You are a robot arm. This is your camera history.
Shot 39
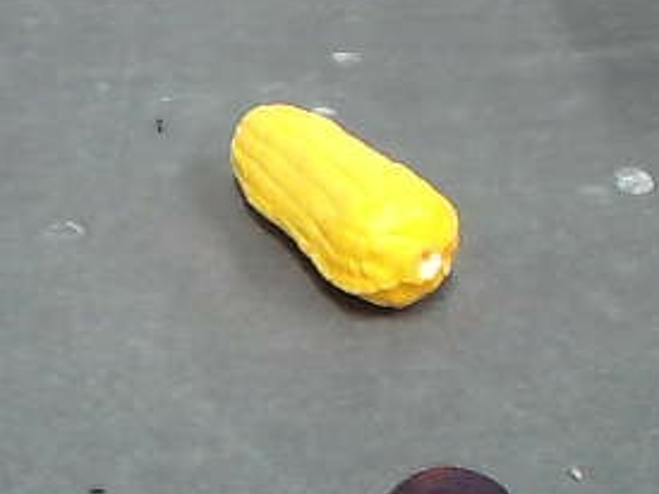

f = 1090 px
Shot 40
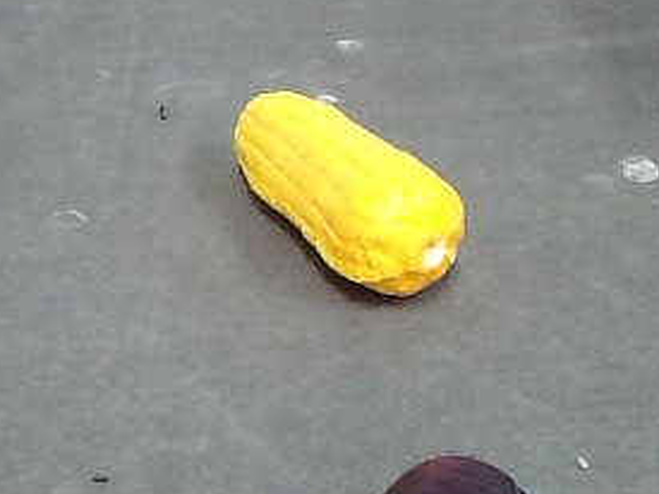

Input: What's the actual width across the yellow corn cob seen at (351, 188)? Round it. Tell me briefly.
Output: roughly 5 cm
